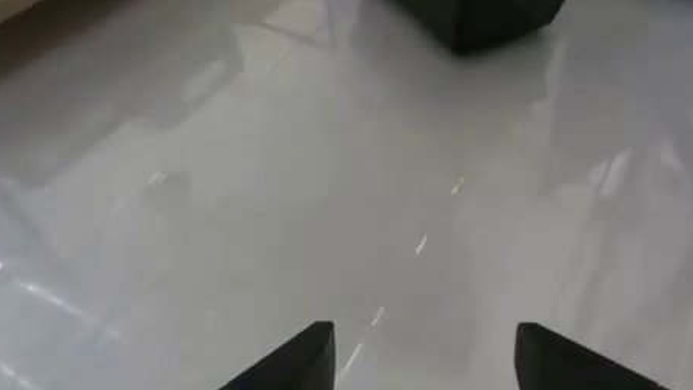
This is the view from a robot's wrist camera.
Q1. Hey, is the hand aimed at the black basket at (478, 2) to within about 0.05 m? Yes or no?
A1. No.

Q2. Would the hand remain short of the black basket at (478, 2) following a 0.2 m forward move along its axis? Yes or no?
A2. Yes.

